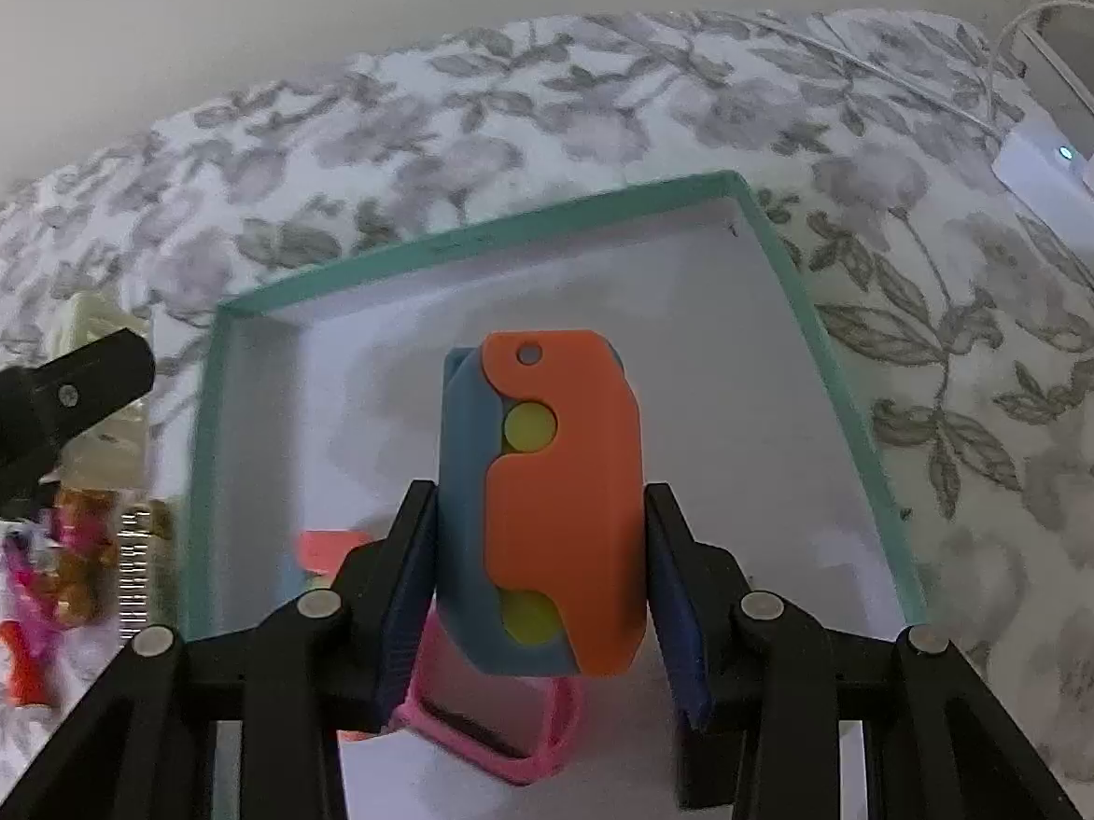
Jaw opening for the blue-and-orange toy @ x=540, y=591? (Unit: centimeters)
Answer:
Around 3.9 cm
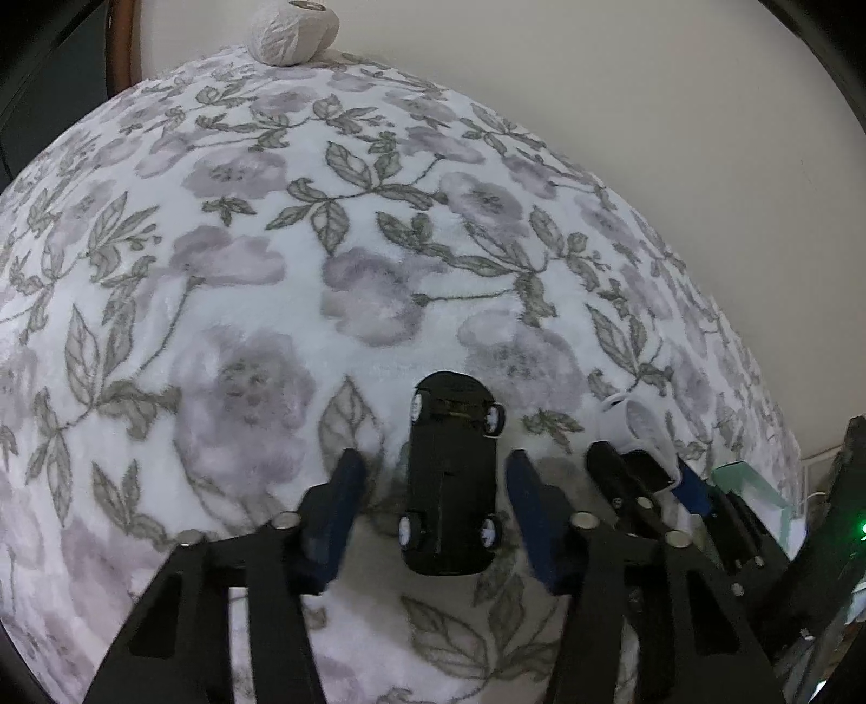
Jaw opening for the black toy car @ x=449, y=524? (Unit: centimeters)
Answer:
Around 3.2 cm
